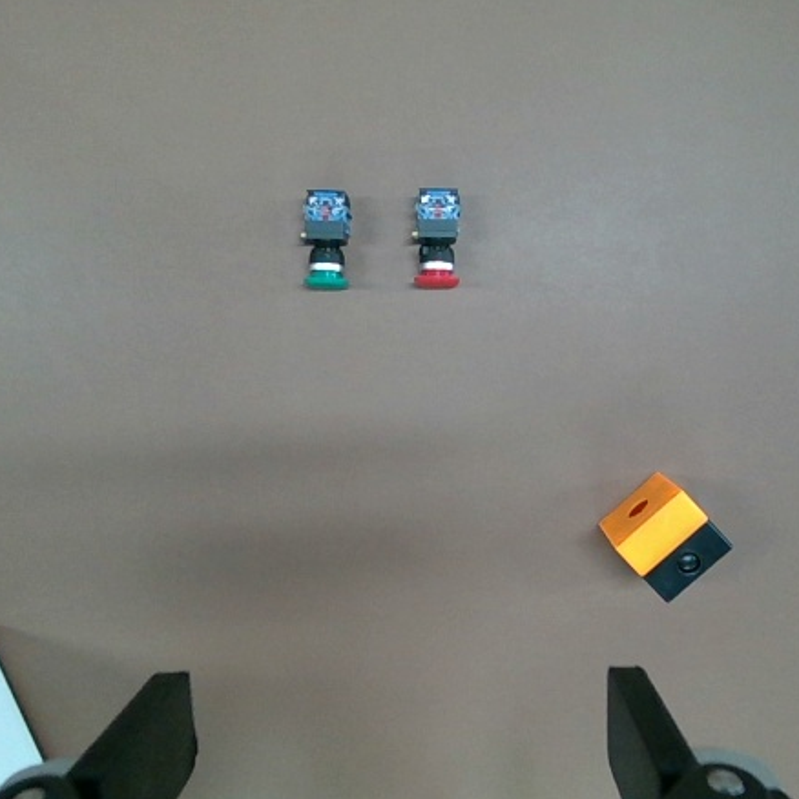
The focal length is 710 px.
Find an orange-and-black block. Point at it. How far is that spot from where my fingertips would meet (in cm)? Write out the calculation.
Where the fingertips would meet: pixel (401, 681), depth ~ 16.4 cm
Orange-and-black block: pixel (664, 535), depth ~ 56.7 cm
Ahead = object depth - fingertip depth = 56.7 - 16.4 = 40.3 cm
Right of the fingertips ~ 18.5 cm
Down from the fingertips ~ 3.0 cm
Distance = sqrt(ahead**2 + right**2 + down**2) = sqrt(40.3**2 + 18.5**2 + 3.0**2) = 44.4 cm
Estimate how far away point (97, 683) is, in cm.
67.4
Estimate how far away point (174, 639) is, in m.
0.67
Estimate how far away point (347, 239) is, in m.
0.59
